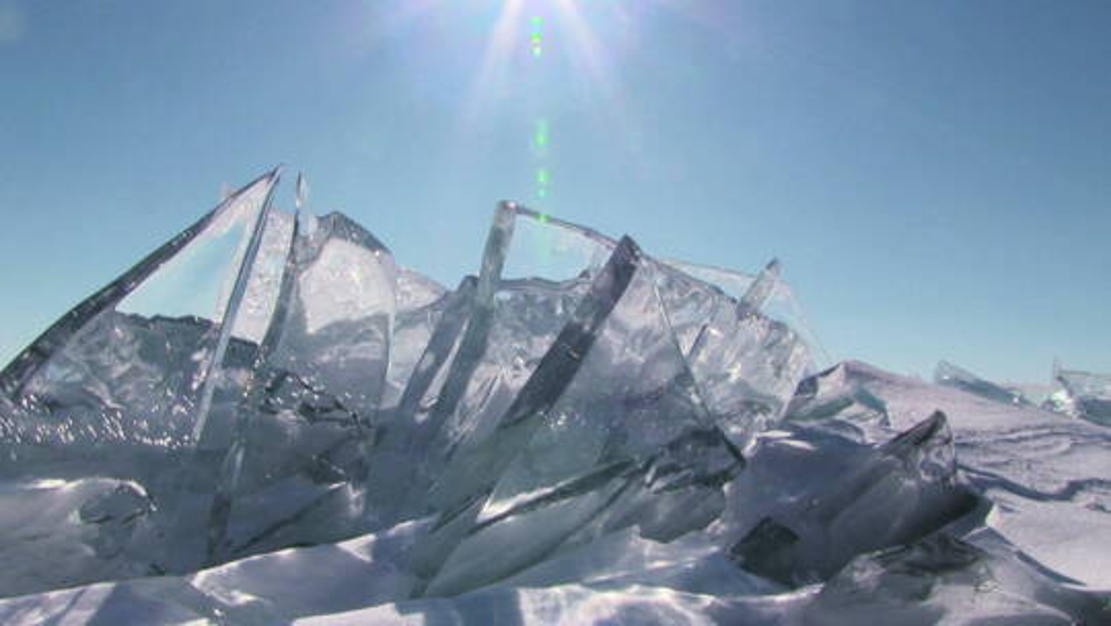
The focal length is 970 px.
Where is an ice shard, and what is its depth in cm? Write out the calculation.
Location: (585, 445)
Edges: (445, 594), (675, 342)
Span in pixels = √((675 - 445)² + (594 - 342)²) = 341 px
Actual span ≈ 70.0 cm
Distance = focal length × actual span / span in pixels = 970 × 70.0 / 341 = 199.1 cm
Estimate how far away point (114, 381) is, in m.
2.250
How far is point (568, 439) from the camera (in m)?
1.985
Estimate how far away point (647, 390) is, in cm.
209.6
